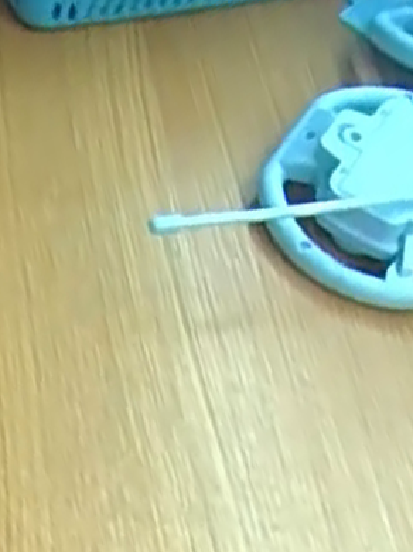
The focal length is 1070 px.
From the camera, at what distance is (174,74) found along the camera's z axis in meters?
0.51

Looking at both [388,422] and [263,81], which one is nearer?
[388,422]

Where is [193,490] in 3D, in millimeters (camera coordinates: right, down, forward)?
(-5, 70, 355)

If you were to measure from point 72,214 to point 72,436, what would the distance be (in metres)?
0.10

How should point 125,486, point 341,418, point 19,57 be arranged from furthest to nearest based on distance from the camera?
point 19,57 → point 341,418 → point 125,486

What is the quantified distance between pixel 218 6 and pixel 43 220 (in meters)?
0.19

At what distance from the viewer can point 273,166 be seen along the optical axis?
45.5cm

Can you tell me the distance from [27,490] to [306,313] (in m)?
0.14

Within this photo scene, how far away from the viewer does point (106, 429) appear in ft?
1.18

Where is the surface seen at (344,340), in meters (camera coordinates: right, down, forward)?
(0.053, 0.025, 0.422)

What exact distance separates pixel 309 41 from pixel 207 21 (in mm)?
53

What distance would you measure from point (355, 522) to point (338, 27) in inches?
11.81

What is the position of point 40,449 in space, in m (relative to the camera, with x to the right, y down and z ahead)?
(-0.054, 0.057, 0.349)

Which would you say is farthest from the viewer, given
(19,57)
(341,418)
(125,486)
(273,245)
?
(19,57)

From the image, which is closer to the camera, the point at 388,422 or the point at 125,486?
the point at 125,486

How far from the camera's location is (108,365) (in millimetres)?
379

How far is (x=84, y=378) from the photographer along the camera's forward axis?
371 millimetres

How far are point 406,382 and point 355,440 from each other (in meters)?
0.04

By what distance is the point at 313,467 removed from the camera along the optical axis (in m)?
0.37

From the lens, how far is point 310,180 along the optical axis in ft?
1.49

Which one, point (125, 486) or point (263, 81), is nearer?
point (125, 486)

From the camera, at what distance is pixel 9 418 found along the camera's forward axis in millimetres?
354

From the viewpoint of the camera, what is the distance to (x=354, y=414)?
0.39 meters
